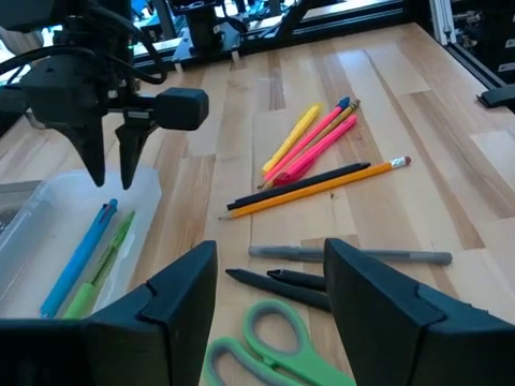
### To put a marker next to the green pen seen at (x=79, y=307) on the side nearest the scissors, should it go on the right or left of the green pen seen at (x=79, y=307) in the photo?
(A) right
(B) left
(A) right

### To correct an aim that landed on the grey pen seen at (x=284, y=252) when the blue pen seen at (x=72, y=271) was the target, which way in the image should it move, left or right?
(A) left
(B) right
(A) left

### If a scanner swept across the photo starting from its left edge, which would it reach first, the blue pen seen at (x=72, y=271) or the scissors?
(A) the scissors
(B) the blue pen
(B) the blue pen

### Which way, left or right, should the view swing so the shot moves off the green pen seen at (x=79, y=307) and onto the grey pen seen at (x=284, y=252)?
(A) left
(B) right
(B) right

